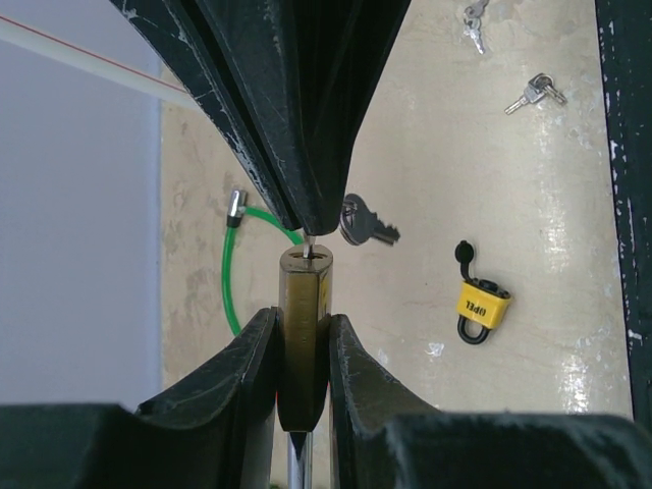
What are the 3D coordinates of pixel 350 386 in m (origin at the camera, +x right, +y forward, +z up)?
(0.005, 0.083, -0.027)

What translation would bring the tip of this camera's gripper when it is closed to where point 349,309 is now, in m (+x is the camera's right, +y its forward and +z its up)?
(0.038, 0.411, -0.057)

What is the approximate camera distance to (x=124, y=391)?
2.520 ft

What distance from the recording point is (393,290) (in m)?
0.52

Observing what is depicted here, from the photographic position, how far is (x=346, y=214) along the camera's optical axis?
1.857 ft

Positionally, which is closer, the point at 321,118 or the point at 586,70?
the point at 321,118

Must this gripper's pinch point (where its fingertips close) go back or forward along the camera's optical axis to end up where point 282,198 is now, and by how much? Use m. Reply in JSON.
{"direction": "back", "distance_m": 0.027}

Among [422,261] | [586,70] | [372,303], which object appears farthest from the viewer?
[372,303]

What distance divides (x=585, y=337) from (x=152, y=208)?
2.425ft

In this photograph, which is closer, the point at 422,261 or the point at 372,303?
the point at 422,261

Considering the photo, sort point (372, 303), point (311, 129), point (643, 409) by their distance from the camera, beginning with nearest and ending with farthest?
point (311, 129)
point (643, 409)
point (372, 303)

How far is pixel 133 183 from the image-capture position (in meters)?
0.81

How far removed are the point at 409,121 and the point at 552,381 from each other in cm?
32.3

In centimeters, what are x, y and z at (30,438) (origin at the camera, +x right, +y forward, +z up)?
(-2.2, 3.2, -1.4)

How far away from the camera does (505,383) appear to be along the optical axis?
445 mm

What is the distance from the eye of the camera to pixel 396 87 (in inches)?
21.19

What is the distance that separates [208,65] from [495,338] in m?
0.43

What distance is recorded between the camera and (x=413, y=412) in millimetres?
74

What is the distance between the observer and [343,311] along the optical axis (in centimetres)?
56.4

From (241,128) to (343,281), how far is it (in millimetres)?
469

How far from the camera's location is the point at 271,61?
8.7 centimetres

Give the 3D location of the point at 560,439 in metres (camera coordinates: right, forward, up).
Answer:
(0.018, 0.032, -0.015)

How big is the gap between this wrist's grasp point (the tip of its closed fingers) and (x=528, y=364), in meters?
0.37

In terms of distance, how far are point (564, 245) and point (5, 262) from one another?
0.74m

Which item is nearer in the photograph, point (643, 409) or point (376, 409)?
point (376, 409)

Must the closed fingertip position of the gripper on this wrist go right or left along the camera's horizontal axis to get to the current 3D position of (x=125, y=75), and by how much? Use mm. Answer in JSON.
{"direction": "left", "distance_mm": 240}

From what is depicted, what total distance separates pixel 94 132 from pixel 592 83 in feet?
2.45
